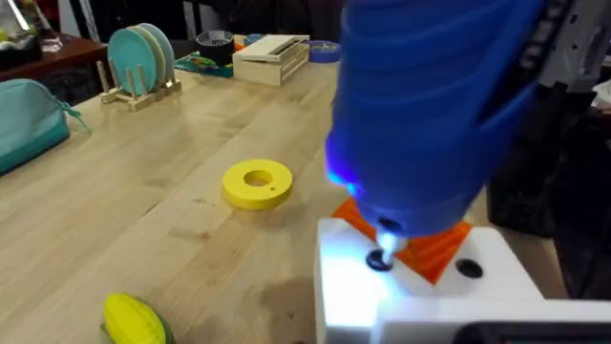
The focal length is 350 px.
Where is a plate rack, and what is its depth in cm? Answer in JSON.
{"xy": [140, 101], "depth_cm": 63.6}
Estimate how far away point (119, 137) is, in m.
0.56
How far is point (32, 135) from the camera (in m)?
0.49
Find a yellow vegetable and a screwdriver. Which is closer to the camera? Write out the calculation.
Yellow vegetable: pixel (134, 320), depth ≈ 27.1 cm
Screwdriver: pixel (431, 105), depth ≈ 8.9 cm
Compare the depths: 8.9 < 27.1
Closer: screwdriver
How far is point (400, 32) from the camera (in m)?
0.08
